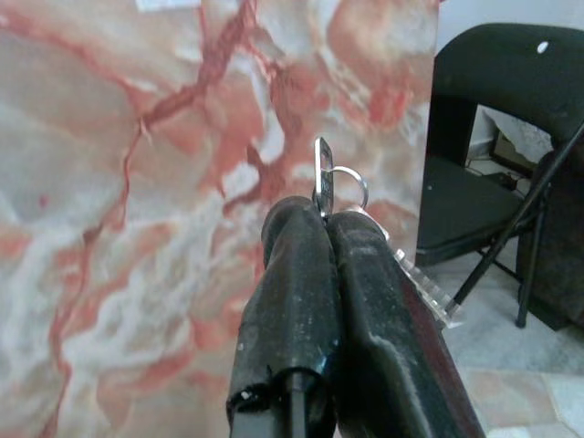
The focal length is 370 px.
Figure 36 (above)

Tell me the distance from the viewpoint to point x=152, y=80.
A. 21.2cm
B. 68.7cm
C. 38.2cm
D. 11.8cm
A

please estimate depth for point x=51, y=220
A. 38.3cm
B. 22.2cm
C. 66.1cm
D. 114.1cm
B

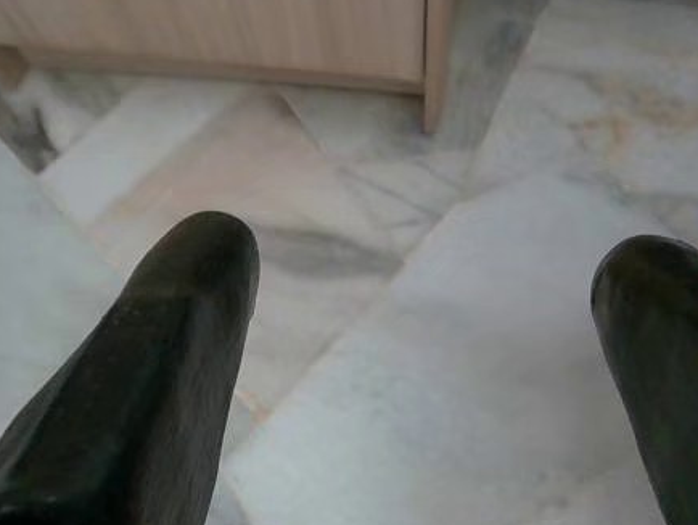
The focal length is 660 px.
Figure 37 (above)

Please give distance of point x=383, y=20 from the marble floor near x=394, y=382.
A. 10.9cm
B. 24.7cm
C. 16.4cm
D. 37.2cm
D

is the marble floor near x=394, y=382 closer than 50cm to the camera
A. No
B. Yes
A

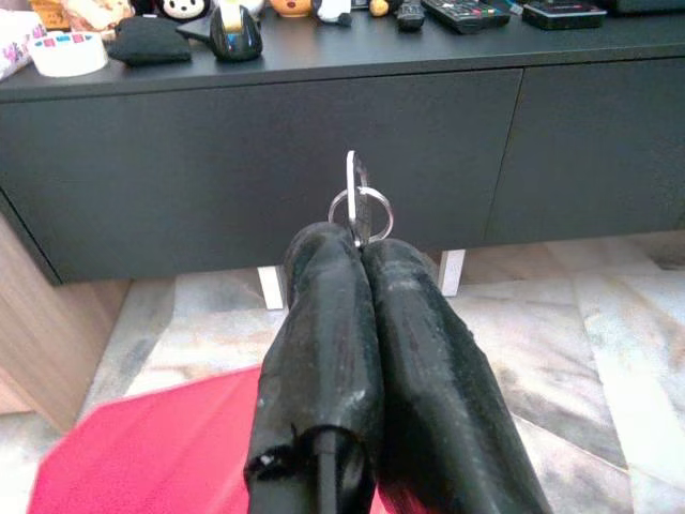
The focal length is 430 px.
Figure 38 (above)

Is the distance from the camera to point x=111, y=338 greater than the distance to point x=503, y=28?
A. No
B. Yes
B

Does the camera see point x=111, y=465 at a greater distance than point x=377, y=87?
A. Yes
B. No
B

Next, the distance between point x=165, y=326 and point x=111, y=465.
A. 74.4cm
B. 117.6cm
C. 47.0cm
A

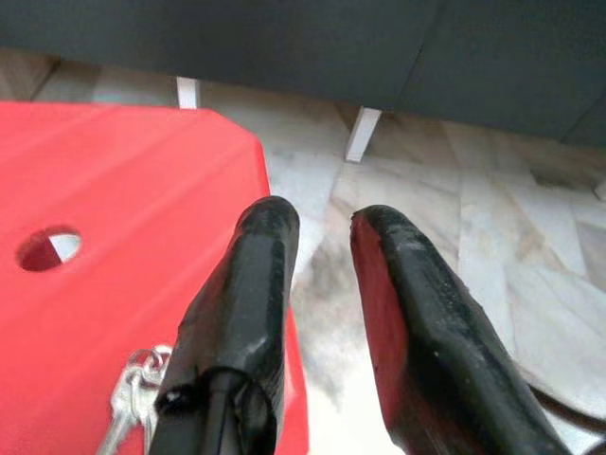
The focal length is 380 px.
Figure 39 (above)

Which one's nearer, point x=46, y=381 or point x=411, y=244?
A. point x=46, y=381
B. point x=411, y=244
B

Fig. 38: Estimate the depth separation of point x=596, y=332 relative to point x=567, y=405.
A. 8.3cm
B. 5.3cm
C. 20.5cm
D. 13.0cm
D

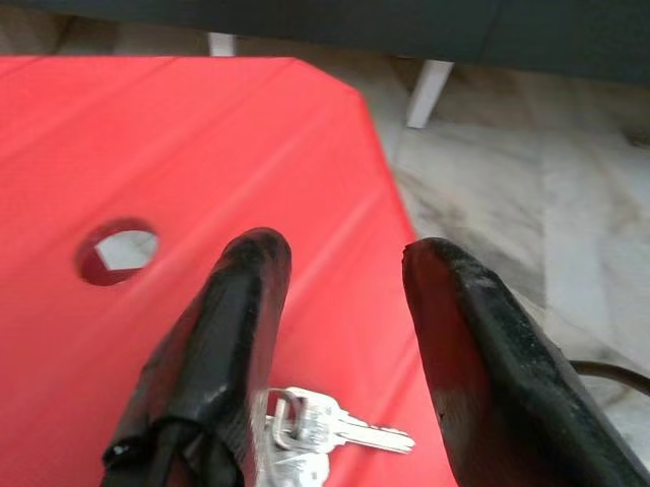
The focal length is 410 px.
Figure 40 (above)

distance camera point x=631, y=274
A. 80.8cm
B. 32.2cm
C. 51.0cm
A

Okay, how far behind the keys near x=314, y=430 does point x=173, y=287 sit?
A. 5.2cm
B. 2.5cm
B

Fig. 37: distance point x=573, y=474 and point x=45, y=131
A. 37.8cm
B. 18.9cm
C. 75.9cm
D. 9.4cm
C

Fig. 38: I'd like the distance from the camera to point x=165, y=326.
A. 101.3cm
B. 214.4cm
A

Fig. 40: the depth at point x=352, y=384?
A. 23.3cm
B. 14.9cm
B

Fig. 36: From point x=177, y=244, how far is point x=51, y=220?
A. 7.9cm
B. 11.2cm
A

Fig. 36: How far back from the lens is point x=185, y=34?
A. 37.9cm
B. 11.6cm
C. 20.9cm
C

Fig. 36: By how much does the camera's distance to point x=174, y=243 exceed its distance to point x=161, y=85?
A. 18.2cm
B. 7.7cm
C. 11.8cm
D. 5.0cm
D

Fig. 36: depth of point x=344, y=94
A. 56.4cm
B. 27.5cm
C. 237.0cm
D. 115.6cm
B

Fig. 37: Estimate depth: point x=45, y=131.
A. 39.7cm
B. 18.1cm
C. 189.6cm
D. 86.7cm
D

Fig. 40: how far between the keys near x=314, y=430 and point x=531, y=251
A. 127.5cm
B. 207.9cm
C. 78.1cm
C

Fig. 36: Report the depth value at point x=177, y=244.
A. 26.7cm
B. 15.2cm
A

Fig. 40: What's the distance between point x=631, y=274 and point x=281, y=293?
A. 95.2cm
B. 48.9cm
A

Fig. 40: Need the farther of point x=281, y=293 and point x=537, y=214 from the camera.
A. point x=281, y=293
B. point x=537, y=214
B

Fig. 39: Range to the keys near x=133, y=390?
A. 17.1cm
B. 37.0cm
A

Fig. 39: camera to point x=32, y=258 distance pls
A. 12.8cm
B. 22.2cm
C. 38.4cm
B

